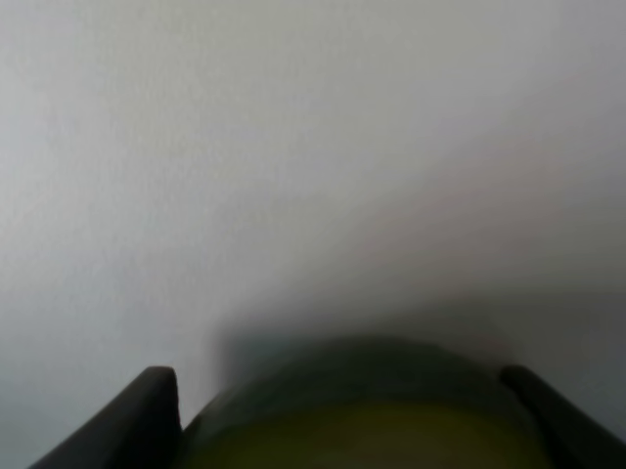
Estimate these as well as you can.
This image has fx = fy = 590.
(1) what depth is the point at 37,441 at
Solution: Its depth is about 14.6 cm.
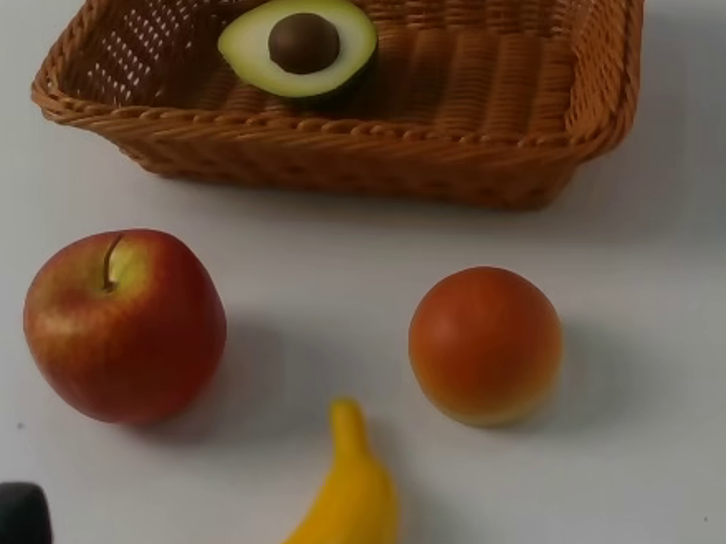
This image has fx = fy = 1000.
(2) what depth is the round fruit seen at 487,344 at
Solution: Its depth is about 40.2 cm.
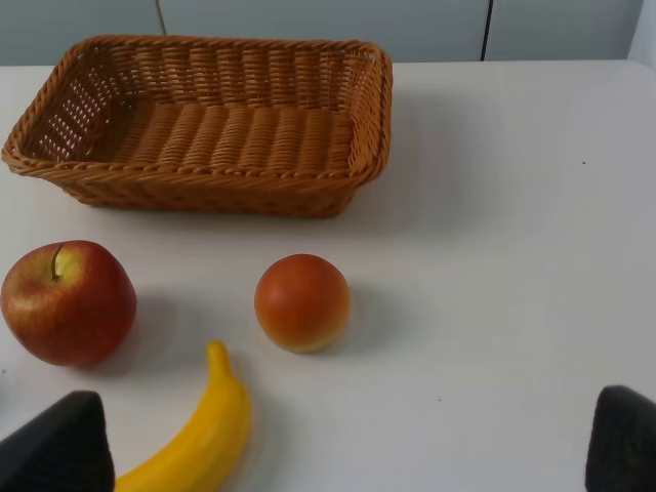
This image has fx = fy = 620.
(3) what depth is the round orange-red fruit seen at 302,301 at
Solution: Its depth is about 40.2 cm.
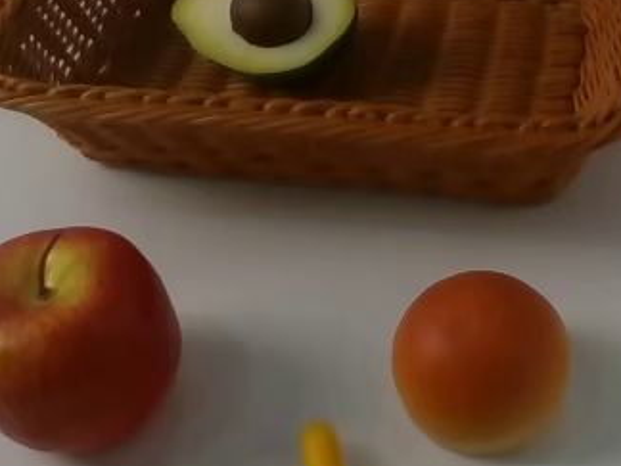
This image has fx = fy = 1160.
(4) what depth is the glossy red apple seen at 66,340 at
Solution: Its depth is about 40.1 cm.
